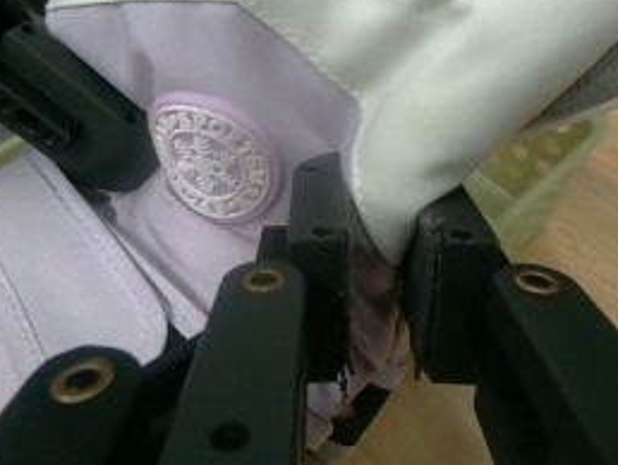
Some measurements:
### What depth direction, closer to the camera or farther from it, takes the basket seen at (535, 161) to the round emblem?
Closer.

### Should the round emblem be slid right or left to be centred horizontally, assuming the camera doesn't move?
Right.

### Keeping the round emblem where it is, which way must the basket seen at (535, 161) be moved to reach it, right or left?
Left.

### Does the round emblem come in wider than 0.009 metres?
Yes.

